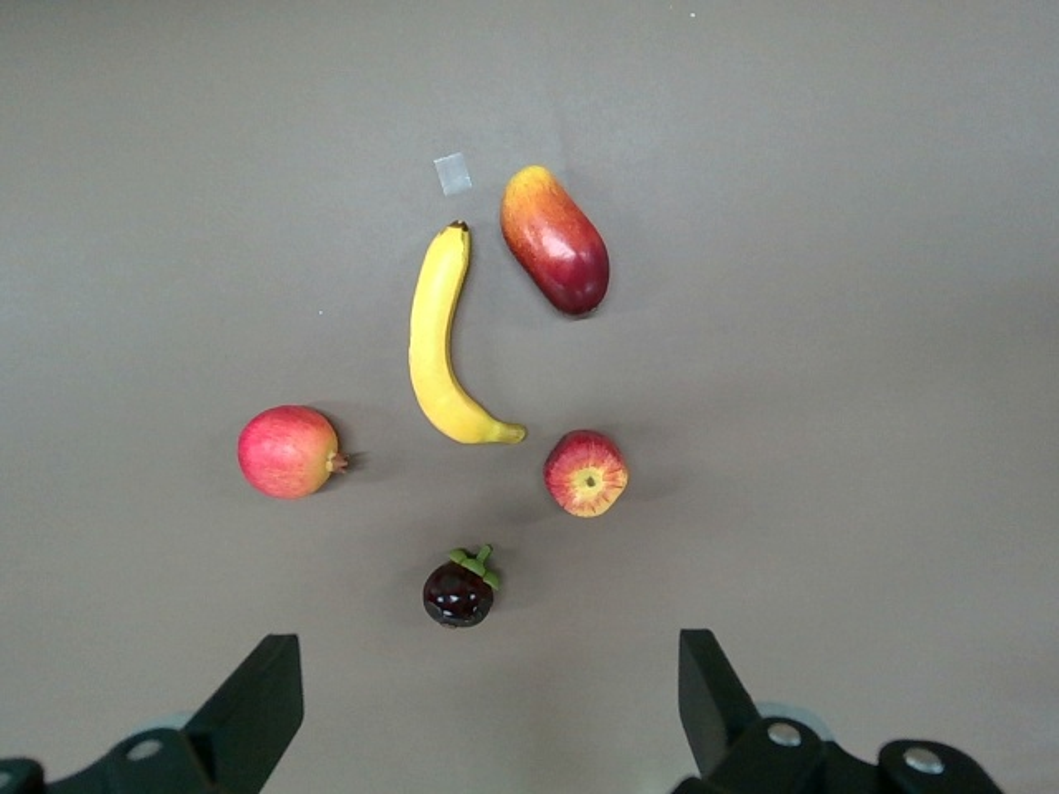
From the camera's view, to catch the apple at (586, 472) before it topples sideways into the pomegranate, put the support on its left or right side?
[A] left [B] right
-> [A]
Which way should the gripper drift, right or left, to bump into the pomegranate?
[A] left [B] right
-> [A]
